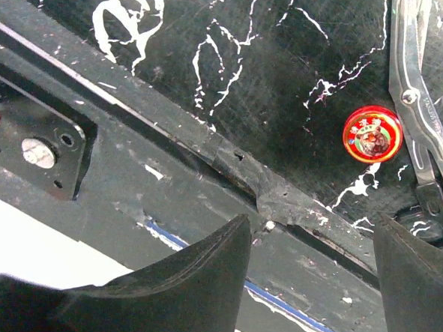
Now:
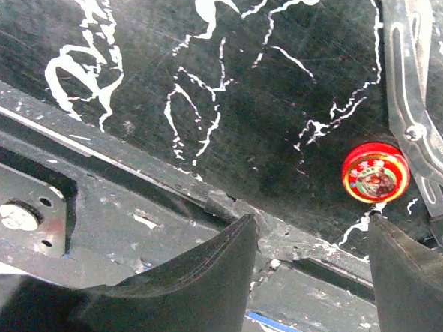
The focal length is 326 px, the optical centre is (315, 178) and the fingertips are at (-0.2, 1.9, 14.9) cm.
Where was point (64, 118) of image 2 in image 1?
[97, 63]
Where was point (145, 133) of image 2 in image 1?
[172, 80]
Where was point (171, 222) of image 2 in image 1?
[179, 174]
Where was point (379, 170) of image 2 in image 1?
[376, 128]
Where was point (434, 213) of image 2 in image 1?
[421, 179]
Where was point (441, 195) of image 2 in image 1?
[428, 161]
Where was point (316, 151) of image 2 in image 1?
[322, 109]
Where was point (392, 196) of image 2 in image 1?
[385, 156]
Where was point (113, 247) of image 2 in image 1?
[119, 196]
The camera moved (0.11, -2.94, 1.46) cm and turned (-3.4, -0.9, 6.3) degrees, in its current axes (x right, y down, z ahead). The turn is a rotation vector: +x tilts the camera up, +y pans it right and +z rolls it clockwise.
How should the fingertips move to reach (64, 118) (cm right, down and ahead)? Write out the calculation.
Same point in image 1: (97, 63)
Lens distortion: small
Corrected for the turn = (97, 63) rotated by (3.4, 0.9, -6.3) degrees = (87, 67)
Parallax in y = 67 - 118 = -51 px
Pixels from centre = 67 - 178 = -111 px
Depth = (focal length × move down - pixels from centre × move ahead) / parallax = (326 × (-2.94) - (-111) × 1.46) / (-51) = (-958.44 - (-162.06)) / (-51) = -796.38 / (-51) = 15.6 cm
Right of the camera ≈ -12.2 cm
Down from the camera ≈ -2.9 cm
From the fingertips = (right, down, depth) - fingertips = (-12.2, -2.9, 15.6) - (-0.2, 1.9, 14.9) = (-12.0, -4.8, 0.7) cm
Between the fingers? no
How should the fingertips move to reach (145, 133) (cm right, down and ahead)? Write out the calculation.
Same point in image 1: (172, 80)
Lens distortion: small
Corrected for the turn = (172, 80) rotated by (3.4, 0.9, -6.3) degrees = (164, 76)
Parallax in y = 76 - 133 = -57 px
Pixels from centre = 76 - 178 = -102 px
Depth = (focal length × move down - pixels from centre × move ahead) / parallax = (326 × (-2.94) - (-102) × 1.46) / (-57) = (-958.44 - (-148.92)) / (-57) = -809.52 / (-57) = 14.2 cm
Right of the camera = (x - centre x) × depth / focal length = (145 - 315) × 14.2 / 326 = -7.4 cm
Down from the camera = (y - centre y) × depth / focal length = (133 - 178) × 14.2 / 326 = -2.0 cm
From the fingertips = (right, down, depth) - fingertips = (-7.4, -2.0, 14.2) - (-0.2, 1.9, 14.9) = (-7.2, -3.9, -0.7) cm
Between the fingers? no
